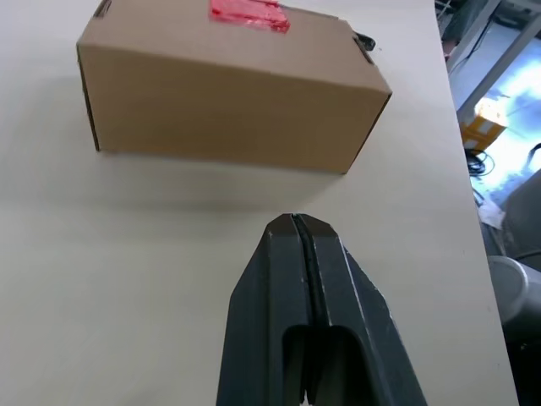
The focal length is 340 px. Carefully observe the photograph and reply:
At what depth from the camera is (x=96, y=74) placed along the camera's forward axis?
0.177 metres

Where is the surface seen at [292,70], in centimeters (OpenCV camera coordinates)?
(1.4, -7.8, 19.6)

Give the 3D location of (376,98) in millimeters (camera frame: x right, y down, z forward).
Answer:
(68, -67, 211)

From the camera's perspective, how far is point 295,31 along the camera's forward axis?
237 millimetres

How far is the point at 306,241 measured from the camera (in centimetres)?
7.3

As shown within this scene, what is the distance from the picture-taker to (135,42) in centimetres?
17.3

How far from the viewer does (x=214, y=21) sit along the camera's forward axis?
21.3 cm

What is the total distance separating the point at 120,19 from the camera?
187 millimetres

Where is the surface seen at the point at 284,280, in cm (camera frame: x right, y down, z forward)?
(0.3, 1.4, 6.3)

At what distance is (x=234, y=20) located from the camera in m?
0.222

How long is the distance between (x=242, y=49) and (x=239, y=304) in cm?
17.4

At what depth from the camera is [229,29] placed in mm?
211

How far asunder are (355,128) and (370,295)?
0.596 feet

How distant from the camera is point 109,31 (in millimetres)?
176

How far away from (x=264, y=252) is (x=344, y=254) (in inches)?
0.67

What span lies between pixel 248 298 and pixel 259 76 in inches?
6.11
